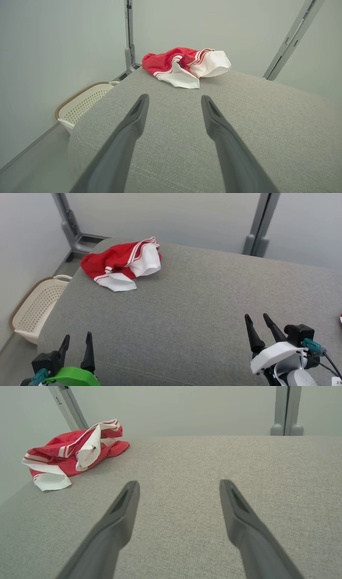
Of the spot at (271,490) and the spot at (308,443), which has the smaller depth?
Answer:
the spot at (271,490)
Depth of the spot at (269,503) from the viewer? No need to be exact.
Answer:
28 cm
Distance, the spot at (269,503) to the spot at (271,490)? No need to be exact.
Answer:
3 cm
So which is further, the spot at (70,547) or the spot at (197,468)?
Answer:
the spot at (197,468)
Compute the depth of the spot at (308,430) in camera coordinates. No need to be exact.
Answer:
70 cm
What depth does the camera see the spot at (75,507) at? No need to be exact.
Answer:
38 cm
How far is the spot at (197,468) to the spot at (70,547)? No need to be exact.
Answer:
25 cm
